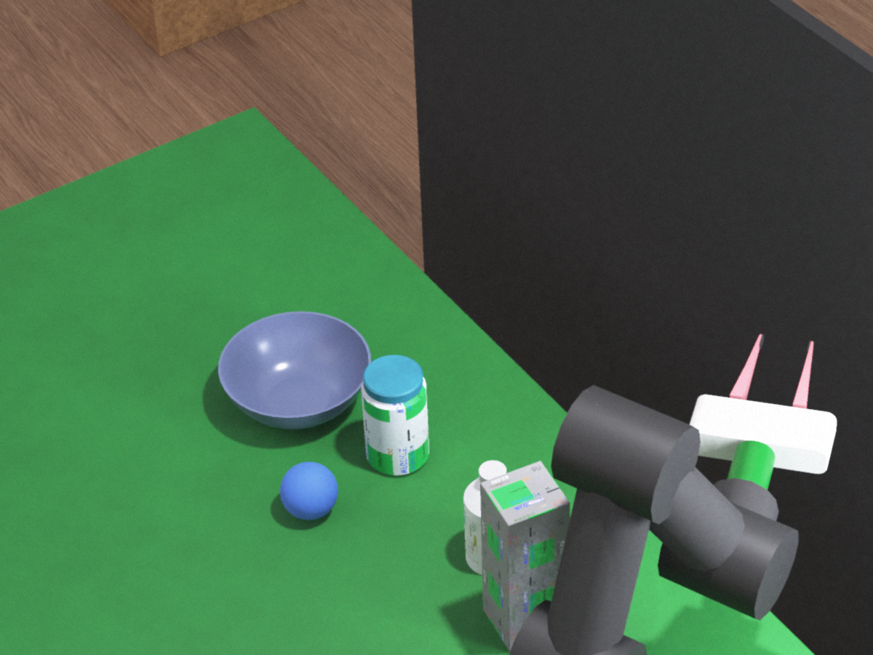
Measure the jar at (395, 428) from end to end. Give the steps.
True size ≈ 14.5 cm
Endpoints: (391, 355), (398, 474)
Apparent size = √((398 - 391)² + (474 - 355)²) = 119 px
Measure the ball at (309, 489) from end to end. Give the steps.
True size ≈ 6.5 cm
Endpoints: (288, 511), (329, 470)
Apparent size = √((329 - 288)² + (511 - 470)²) = 58 px
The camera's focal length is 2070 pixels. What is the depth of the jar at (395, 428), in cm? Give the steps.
Depth = focal length × true size / apparent size = 2070 × 14.5 / 119 = 252.2 cm
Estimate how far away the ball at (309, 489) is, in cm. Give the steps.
Depth = focal length × true size / apparent size = 2070 × 6.5 / 58 = 232.0 cm
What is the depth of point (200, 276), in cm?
272.1
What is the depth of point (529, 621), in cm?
208.2
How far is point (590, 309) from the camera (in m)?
2.98
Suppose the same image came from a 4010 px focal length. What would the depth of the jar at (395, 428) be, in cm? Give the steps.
Depth = focal length × true size / apparent size = 4010 × 14.5 / 119 = 488.6 cm
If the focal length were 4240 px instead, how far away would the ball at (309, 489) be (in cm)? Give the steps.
Depth = focal length × true size / apparent size = 4240 × 6.5 / 58 = 475.2 cm
